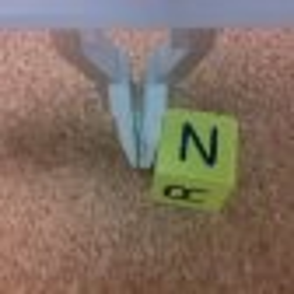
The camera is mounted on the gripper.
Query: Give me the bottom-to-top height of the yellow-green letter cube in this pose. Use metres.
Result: ~0.039 m
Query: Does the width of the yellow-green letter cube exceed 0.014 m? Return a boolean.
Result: true
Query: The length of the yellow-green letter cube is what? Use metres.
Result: ~0.044 m
